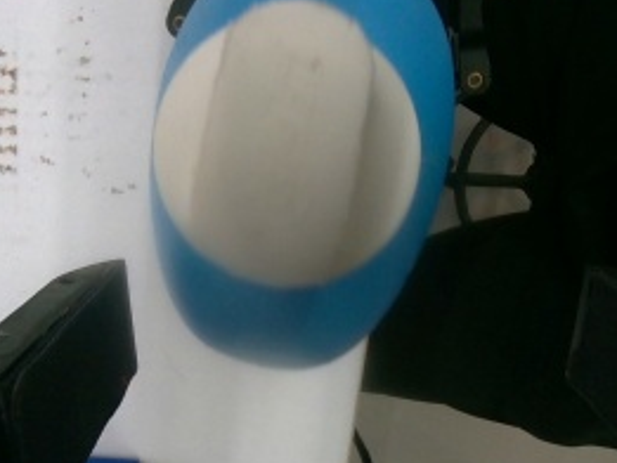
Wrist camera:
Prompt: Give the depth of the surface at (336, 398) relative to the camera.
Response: I'd say 34.0 cm.

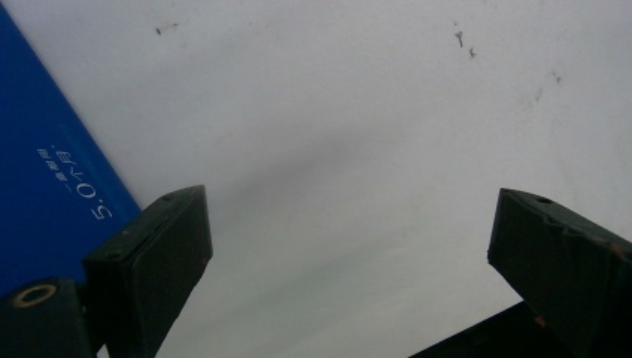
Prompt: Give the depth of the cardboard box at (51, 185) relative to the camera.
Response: I'd say 11.4 cm.

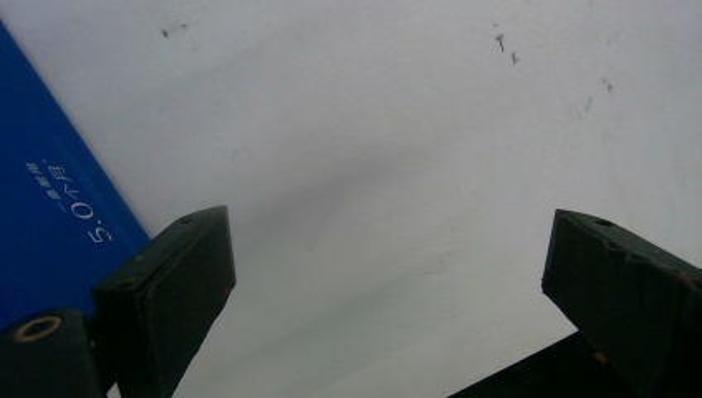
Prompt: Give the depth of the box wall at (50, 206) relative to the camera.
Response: I'd say 11.4 cm.

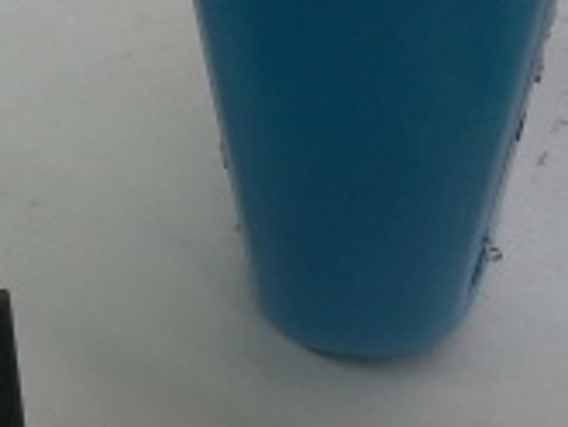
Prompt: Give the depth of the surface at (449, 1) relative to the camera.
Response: I'd say 7.3 cm.

